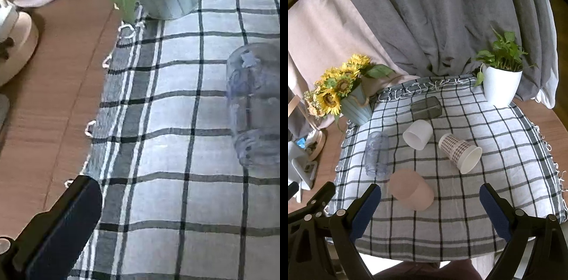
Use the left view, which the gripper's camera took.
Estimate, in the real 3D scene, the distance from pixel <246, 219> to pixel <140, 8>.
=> Approx. 37.6 centimeters
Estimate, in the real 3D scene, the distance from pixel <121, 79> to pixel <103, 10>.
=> Approx. 18.7 centimeters
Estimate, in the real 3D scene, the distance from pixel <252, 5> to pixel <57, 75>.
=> Approx. 31.9 centimeters
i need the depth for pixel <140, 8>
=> Approx. 50.7 centimeters
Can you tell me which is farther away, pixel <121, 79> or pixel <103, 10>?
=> Pixel <103, 10>
